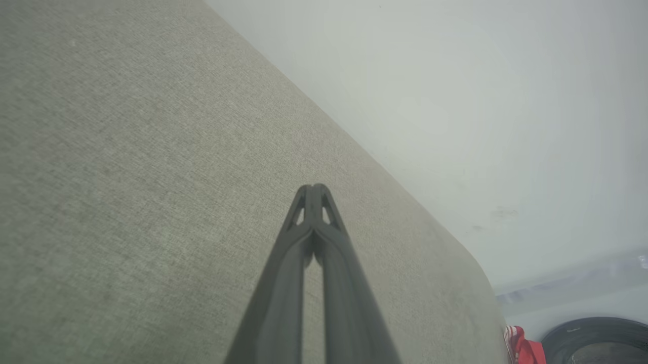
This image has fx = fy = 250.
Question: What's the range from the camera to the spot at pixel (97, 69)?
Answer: 177 mm

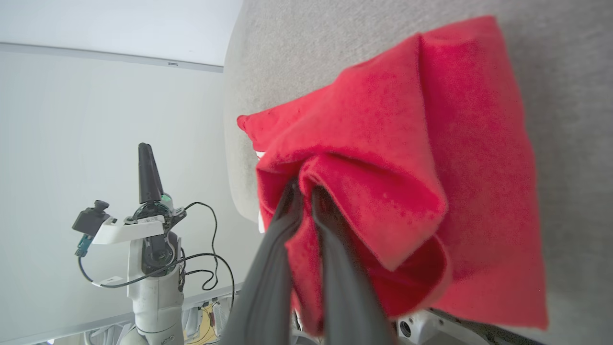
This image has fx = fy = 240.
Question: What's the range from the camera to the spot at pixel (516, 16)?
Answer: 99 mm

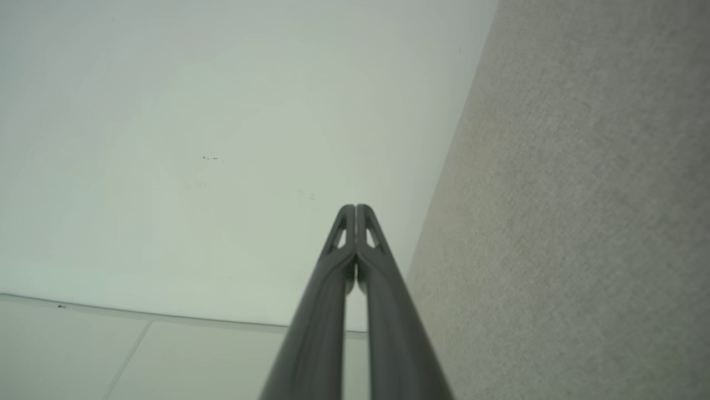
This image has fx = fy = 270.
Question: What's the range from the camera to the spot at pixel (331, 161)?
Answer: 647 mm

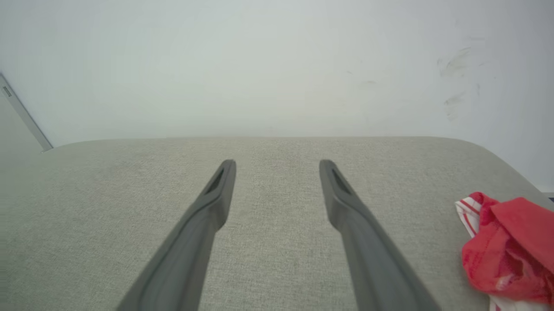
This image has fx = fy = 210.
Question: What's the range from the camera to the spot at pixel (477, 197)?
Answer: 231 mm

